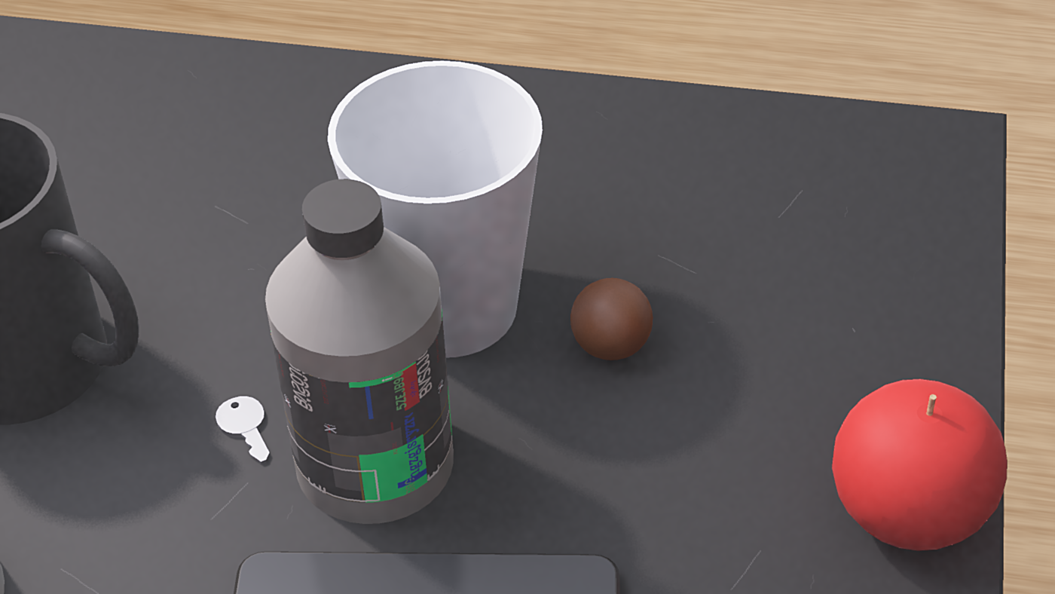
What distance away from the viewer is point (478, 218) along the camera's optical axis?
787 mm

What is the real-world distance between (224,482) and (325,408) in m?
0.093

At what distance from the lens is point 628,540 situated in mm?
788

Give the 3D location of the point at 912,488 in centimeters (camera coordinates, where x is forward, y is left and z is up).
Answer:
(73.8, -15.2, -7.5)

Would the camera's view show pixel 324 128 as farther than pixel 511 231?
Yes

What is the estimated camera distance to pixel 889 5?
6.645 feet

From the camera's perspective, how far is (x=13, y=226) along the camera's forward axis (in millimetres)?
766

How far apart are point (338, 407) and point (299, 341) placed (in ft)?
0.115

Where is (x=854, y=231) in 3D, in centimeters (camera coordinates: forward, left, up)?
(91.3, -15.9, 3.2)

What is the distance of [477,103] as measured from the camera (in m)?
0.841

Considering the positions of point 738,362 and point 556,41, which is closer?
point 738,362

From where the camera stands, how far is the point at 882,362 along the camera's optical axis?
0.854 m

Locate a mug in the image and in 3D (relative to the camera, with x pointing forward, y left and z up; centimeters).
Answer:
(50, 286), at (80.0, 20.4, 0.4)

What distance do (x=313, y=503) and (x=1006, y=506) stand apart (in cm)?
90.4

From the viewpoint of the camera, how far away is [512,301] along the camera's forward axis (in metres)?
0.858

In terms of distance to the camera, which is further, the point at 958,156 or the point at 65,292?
the point at 958,156

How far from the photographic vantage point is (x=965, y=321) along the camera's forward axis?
870 millimetres

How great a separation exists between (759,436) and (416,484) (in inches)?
6.09

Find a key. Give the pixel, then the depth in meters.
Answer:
[244,424], 0.833 meters
